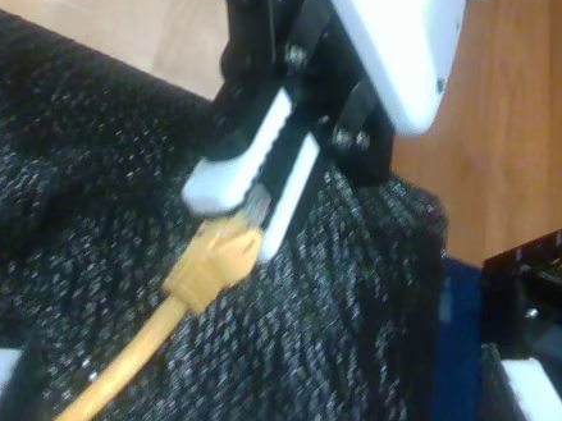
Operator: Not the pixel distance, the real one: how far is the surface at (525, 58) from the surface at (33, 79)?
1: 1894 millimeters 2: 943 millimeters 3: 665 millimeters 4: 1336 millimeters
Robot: 1
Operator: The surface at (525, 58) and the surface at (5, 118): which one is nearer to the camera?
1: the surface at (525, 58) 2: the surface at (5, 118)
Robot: 2
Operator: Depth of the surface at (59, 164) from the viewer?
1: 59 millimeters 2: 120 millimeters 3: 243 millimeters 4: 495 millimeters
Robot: 4
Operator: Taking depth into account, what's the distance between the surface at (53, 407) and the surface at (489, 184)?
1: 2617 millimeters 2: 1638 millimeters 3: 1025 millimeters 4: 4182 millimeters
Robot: 2
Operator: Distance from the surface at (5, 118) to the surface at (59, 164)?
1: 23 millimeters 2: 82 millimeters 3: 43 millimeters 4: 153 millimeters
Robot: 3
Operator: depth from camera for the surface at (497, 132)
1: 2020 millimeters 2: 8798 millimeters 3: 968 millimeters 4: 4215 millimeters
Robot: 1
